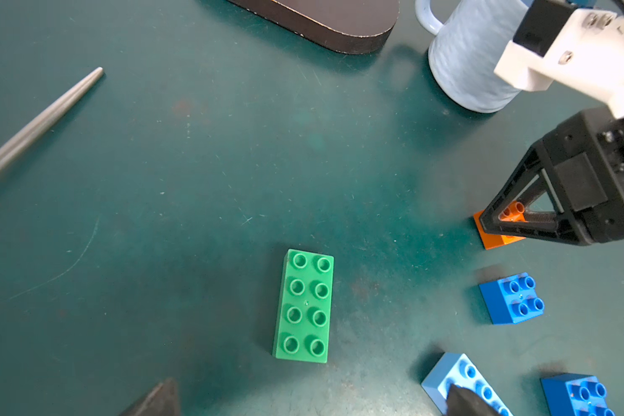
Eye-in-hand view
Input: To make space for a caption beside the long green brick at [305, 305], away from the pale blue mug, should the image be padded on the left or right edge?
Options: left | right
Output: left
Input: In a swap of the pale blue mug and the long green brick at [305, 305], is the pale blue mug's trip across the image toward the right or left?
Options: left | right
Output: left
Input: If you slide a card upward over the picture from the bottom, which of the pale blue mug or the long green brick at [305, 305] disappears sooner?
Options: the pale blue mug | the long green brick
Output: the long green brick
